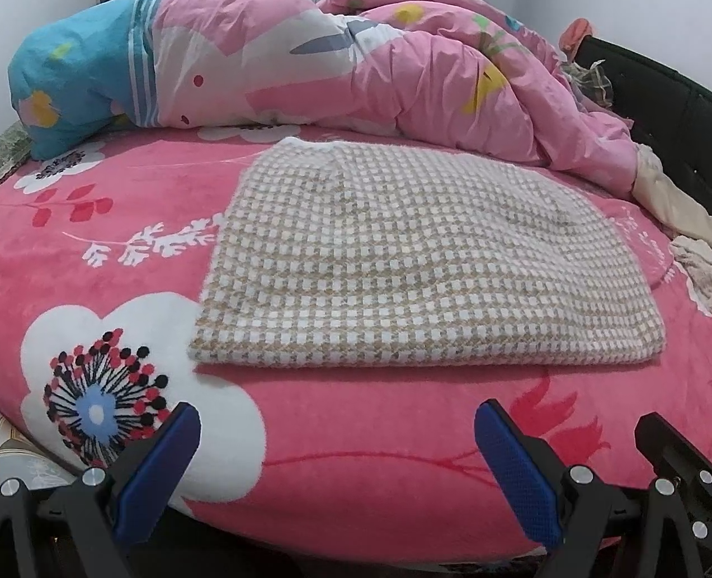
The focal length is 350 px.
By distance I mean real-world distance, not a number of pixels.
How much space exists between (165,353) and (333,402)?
5.04 inches

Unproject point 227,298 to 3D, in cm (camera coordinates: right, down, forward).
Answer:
(-8.9, 0.6, 22.6)

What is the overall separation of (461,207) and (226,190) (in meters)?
0.260

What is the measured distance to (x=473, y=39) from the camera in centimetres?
46.7

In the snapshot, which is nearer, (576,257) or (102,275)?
(102,275)

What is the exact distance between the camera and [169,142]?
0.510 m

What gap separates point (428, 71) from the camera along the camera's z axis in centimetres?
46.2

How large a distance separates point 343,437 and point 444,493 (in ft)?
0.254

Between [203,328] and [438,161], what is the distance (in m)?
0.290

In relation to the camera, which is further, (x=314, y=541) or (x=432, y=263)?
(x=432, y=263)

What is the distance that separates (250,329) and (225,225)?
0.320ft

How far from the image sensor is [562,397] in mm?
230

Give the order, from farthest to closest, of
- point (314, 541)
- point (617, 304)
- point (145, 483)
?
point (617, 304) > point (314, 541) > point (145, 483)

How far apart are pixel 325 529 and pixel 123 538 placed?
0.576 feet

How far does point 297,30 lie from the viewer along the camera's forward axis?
0.403 m

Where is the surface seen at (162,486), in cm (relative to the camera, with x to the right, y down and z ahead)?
(-5.3, 5.4, 7.2)

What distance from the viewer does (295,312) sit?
0.777ft

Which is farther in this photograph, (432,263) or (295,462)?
(432,263)

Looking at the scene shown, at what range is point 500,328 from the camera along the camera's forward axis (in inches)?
9.09

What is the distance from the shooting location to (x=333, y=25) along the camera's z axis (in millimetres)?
418

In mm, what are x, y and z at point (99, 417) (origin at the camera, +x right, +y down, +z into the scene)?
(-186, 91, 185)

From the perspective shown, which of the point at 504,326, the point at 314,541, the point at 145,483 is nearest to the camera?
the point at 145,483

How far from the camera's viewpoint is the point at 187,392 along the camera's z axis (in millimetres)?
206
